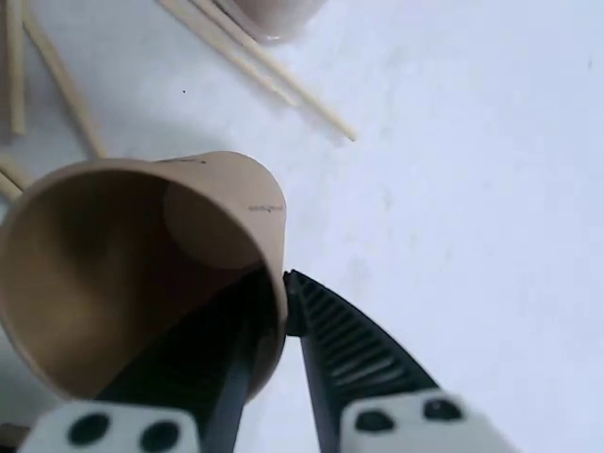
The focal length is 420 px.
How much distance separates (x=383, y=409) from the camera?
0.078 metres

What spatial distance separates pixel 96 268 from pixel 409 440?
0.117m

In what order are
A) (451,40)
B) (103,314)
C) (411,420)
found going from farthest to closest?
(451,40) > (103,314) > (411,420)

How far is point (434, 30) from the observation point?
24.2 cm

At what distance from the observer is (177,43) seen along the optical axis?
196mm

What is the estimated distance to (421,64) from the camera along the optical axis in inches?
9.42

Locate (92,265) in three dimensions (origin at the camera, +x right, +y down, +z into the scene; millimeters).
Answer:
(-73, 13, 142)

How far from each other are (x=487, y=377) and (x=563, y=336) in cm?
6.4

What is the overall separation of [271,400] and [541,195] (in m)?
0.204

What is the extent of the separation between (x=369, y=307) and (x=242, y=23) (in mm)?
157

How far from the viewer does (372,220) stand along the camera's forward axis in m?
0.231

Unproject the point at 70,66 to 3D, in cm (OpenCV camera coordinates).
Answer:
(-10.3, -6.8, 18.2)

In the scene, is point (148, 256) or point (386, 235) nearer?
point (148, 256)

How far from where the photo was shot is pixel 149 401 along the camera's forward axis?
83 millimetres

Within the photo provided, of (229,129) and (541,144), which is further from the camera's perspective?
(541,144)

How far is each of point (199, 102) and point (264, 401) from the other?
0.489 feet

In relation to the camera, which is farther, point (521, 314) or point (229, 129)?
point (521, 314)

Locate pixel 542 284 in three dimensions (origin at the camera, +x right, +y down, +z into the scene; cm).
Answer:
(14.6, 3.7, 27.1)

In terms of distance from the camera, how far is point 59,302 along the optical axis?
0.130 meters

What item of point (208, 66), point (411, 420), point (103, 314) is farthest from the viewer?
point (208, 66)

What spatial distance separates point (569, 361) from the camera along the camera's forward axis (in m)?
0.280

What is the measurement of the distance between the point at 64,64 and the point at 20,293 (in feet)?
0.363

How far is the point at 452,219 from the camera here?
9.76 inches
